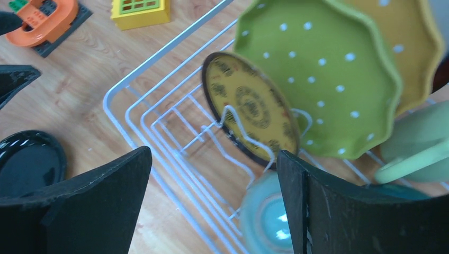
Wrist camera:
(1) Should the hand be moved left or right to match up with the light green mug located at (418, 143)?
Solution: right
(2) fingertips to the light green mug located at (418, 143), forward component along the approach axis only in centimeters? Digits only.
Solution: 4.8
